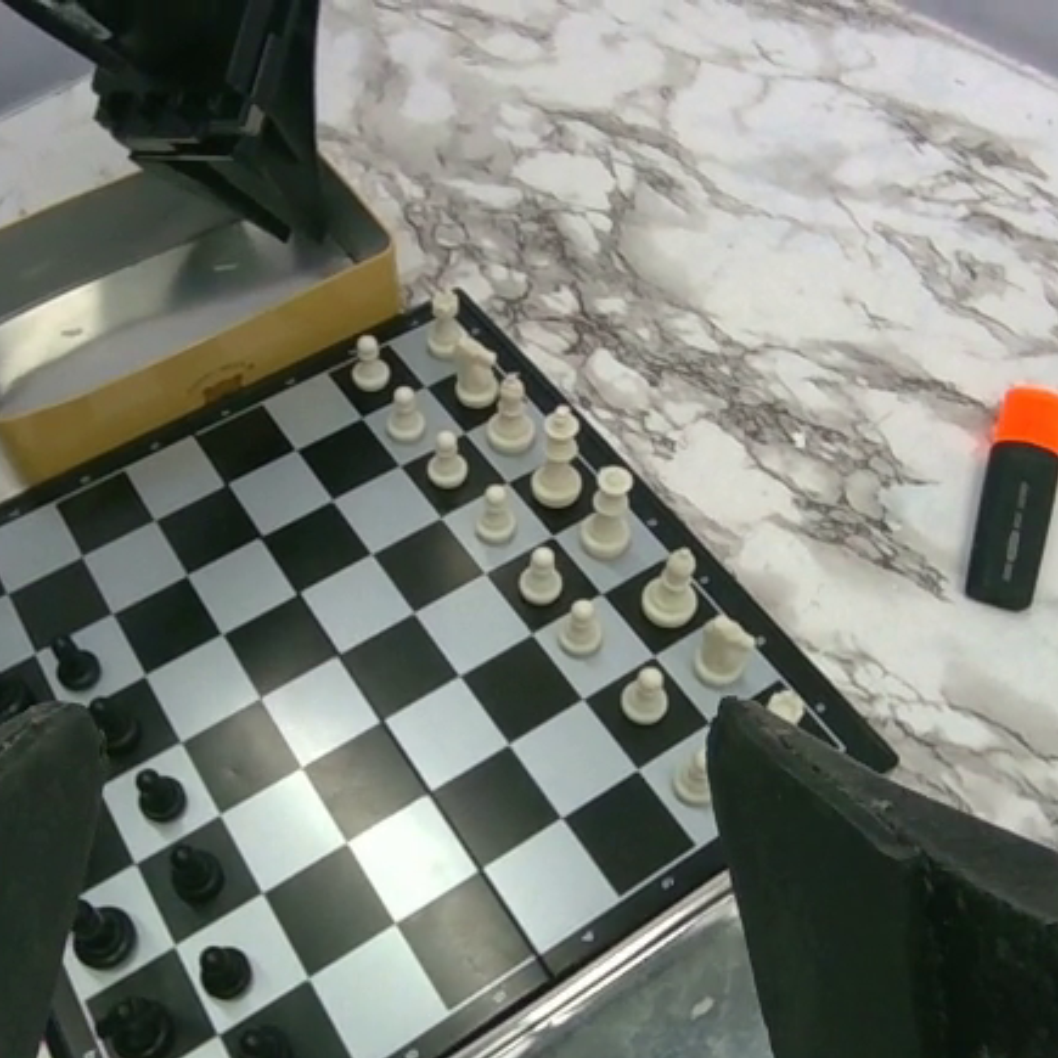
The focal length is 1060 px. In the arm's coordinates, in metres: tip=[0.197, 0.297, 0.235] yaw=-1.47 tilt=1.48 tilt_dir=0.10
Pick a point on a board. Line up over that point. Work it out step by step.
Board: pixel (441, 820)
Spot straight below the gripper: (443, 1039)
Error right in the picture ≈ 0.001 m
Error up in the picture ≈ 0.068 m
Picture right, in the arm's axes = (cos(yaw), sin(yaw)) = (cos(-1.47), sin(-1.47)) = (0.101, -0.995)
Picture up, in the arm's axes = (-sin(yaw), cos(yaw)) = (0.995, 0.101)
Move = error right · picture right + error up · picture up = 0.001 · (0.101, -0.995) + 0.068 · (0.995, 0.101) = (0.068, 0.006) m
Target = tip + move = (0.197, 0.297) + (0.068, 0.006) = (0.265, 0.303) m
Distance to move = √(0.068² + 0.006²) = 0.068 m
Lined up before moving (within 0.02 m)? 0.068 ≥ 0.02, so no
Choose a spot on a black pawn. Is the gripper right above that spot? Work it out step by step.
Black pawn: pixel (227, 966)
Spot straight below the gripper: (443, 1039)
Error right in the picture ≈ -0.063 m
Error up in the picture ≈ 0.019 m
Picture right, in the arm's axes = (cos(yaw), sin(yaw)) = (cos(-1.47), sin(-1.47)) = (0.101, -0.995)
Picture up, in the arm's axes = (-sin(yaw), cos(yaw)) = (0.995, 0.101)
Move = error right · picture right + error up · picture up = -0.063 · (0.101, -0.995) + 0.019 · (0.995, 0.101) = (0.013, 0.065) m
Target = tip + move = (0.197, 0.297) + (0.013, 0.065) = (0.210, 0.362) m
Distance to move = √(0.013² + 0.065²) = 0.066 m
Lined up (within 0.02 m)? 0.066 ≥ 0.02, so no
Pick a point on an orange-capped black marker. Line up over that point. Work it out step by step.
Orange-capped black marker: pixel (1013, 511)
Spot straight below the gripper: (443, 1039)
Error right in the picture ≈ 0.226 m
Error up in the picture ≈ 0.189 m
Picture right, in the arm's axes = (cos(yaw), sin(yaw)) = (cos(-1.47), sin(-1.47)) = (0.101, -0.995)
Picture up, in the arm's axes = (-sin(yaw), cos(yaw)) = (0.995, 0.101)
Move = error right · picture right + error up · picture up = 0.226 · (0.101, -0.995) + 0.189 · (0.995, 0.101) = (0.211, -0.206) m
Target = tip + move = (0.197, 0.297) + (0.211, -0.206) = (0.408, 0.091) m
Distance to move = √(0.211² + (-0.206)²) = 0.295 m
Lined up before moving (within 0.02 m)? 0.295 ≥ 0.02, so no
